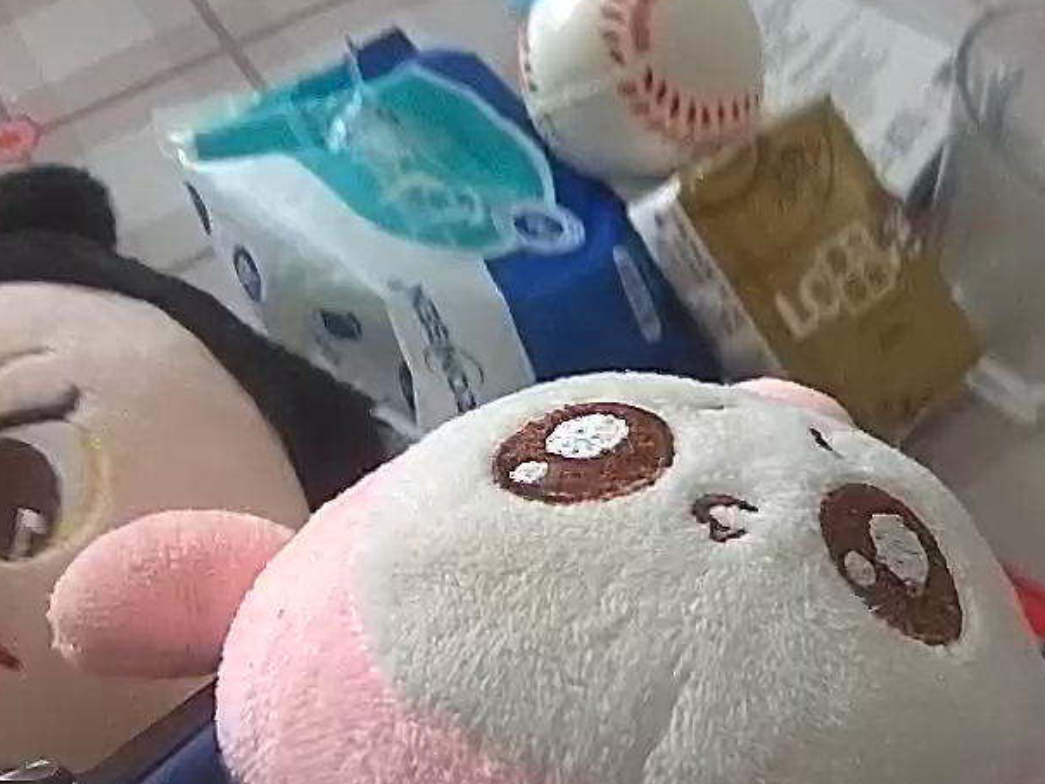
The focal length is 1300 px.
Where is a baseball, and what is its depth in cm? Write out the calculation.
Position in the image: (643, 76)
Edge pixels: (529, 113), (752, 5)
Apparent size = sqrt((752 - 529)^2 + (113 - 5)^2) = 248 px
Actual size ≈ 5.7 cm
Distance from the camera = focal length * actual size / apparent size = 1300 * 5.7 / 248 = 29.9 cm
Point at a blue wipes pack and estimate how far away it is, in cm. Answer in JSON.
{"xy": [415, 232], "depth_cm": 26.2}
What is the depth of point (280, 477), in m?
0.198
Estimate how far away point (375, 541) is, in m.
0.101
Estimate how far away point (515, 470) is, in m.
0.106
